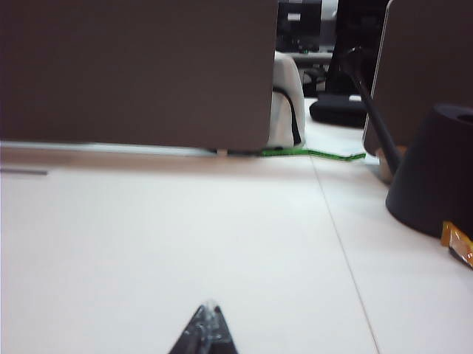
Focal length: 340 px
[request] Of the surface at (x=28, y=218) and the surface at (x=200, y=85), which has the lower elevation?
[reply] the surface at (x=28, y=218)
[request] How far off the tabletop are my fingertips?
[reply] 19.5 cm
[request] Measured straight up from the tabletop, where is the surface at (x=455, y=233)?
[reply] 2.3 cm
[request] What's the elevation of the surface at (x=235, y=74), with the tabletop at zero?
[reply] 17.8 cm
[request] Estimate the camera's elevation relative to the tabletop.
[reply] 26.9 cm
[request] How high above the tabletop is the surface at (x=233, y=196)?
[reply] 0.0 cm
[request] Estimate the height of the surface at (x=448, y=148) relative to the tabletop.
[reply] 12.4 cm
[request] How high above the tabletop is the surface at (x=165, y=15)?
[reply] 27.6 cm
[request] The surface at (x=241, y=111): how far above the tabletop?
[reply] 10.7 cm
